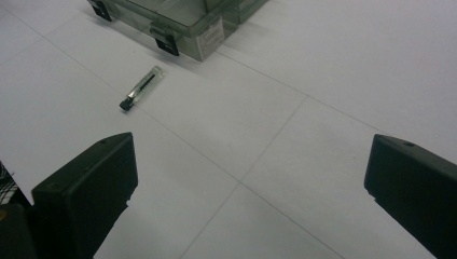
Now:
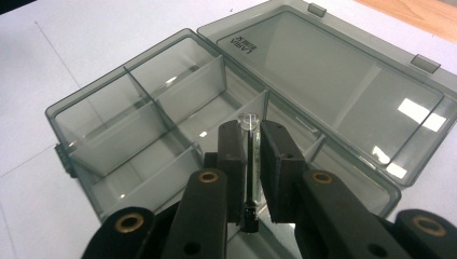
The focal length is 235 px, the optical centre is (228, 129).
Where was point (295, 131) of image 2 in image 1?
out of view
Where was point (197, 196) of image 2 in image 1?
on the gripper
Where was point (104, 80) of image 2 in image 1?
out of view
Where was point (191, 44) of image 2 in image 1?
out of view
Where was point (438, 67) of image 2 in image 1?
out of view
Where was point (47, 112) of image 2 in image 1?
out of view
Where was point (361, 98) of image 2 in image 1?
out of view
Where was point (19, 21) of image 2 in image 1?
out of view
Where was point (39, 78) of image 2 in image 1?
out of view
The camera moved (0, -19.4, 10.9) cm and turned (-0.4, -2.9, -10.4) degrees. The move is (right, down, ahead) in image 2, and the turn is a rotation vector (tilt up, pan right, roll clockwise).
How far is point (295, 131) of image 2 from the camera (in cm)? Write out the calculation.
Same point in image 1: out of view, so can't triangulate
Depth ≈ 18.8 cm
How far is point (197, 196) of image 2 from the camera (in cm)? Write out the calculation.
Same point in image 1: it moves with the camera, so can't triangulate
Depth ≈ 6.2 cm
